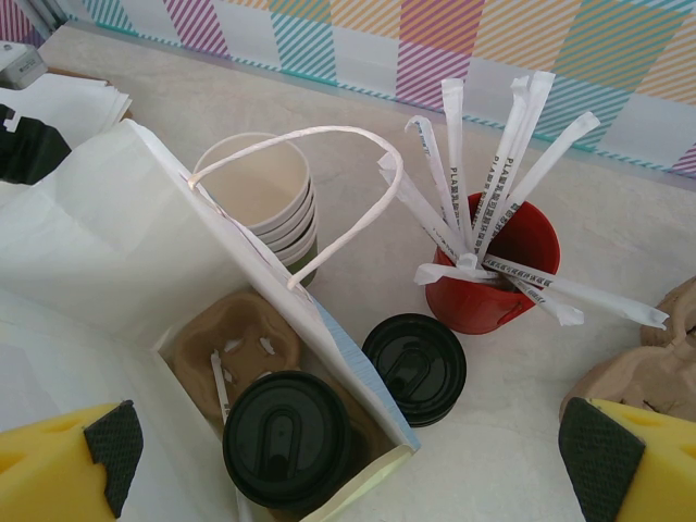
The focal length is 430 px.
tool tip to the lids: 29 cm.
fingertips → the bag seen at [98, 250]: 23 cm.
TCP to the cups along tool axis: 28 cm.
wrist-cam gripper alignment to the coffee: 4 cm to the left, 16 cm down.
range to the cardboard carrier from gripper tips: 37 cm.
the cups left-right relation to gripper: Left.
fingertips to the coffee along approach axis: 13 cm.
